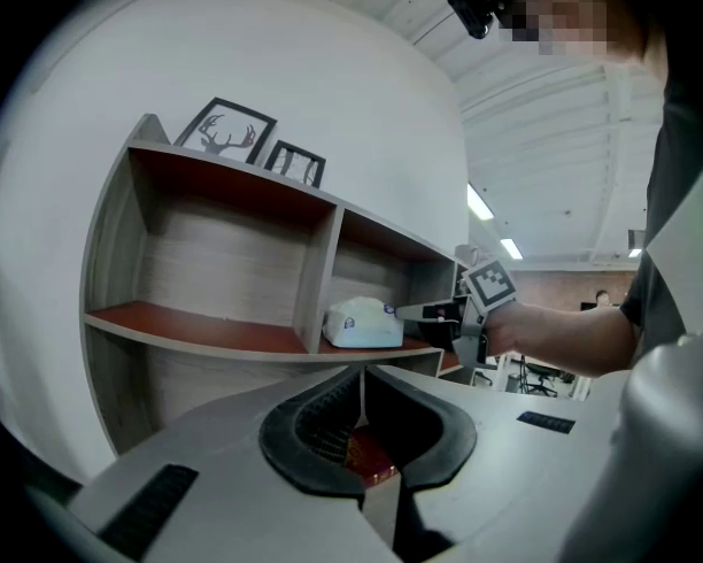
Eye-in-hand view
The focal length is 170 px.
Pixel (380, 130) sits 42.4cm from the camera.
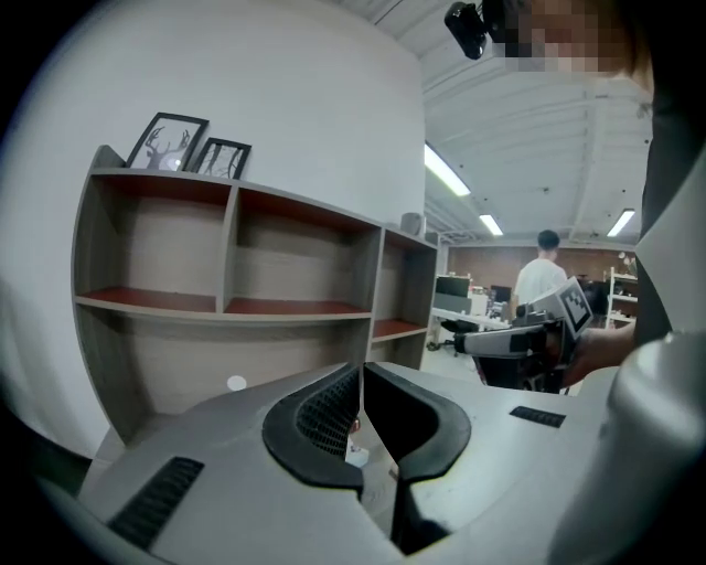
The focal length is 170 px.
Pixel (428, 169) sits 215.8cm from the camera.
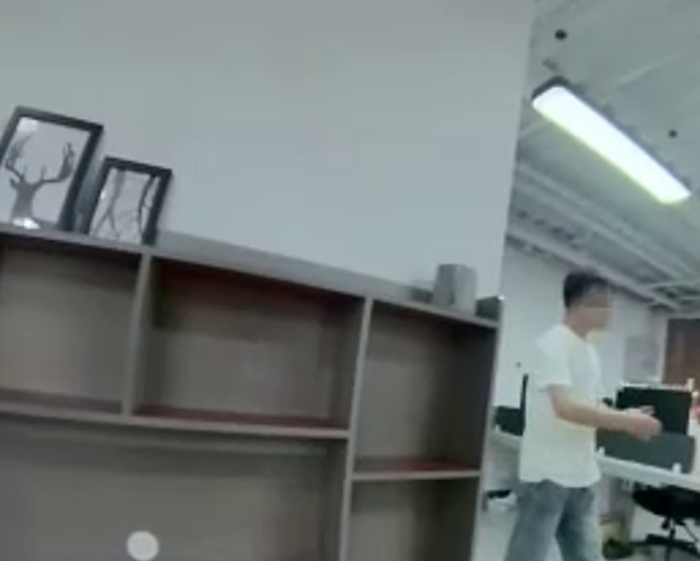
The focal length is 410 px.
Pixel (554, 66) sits 203.7cm from the camera.
